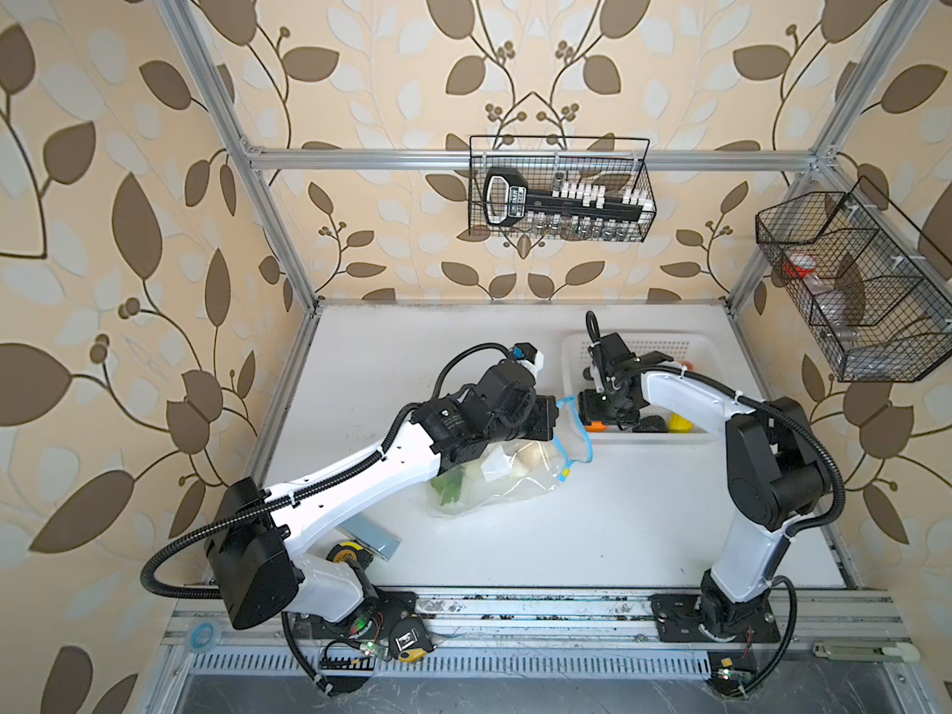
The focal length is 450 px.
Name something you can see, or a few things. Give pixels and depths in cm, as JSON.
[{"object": "grey blue flat plate", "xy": [375, 538], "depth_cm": 79.7}, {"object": "yellow black tape measure", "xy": [345, 550], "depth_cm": 79.7}, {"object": "red capped item in basket", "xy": [802, 265], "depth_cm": 82.0}]
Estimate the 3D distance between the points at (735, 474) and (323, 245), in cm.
102.2
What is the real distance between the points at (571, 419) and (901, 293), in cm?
57.5
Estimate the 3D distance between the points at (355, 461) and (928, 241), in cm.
88.3
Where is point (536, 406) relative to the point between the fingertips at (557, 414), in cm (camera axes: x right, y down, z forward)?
-4.4, -2.4, -9.2
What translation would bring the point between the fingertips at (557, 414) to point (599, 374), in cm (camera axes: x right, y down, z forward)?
8.2, -6.4, 4.9
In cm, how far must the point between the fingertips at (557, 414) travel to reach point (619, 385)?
11.6
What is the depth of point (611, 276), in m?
1.202
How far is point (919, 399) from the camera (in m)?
0.724
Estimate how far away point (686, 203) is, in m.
1.028
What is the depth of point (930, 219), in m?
0.711
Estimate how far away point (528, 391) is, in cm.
57.6
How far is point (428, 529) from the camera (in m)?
0.851
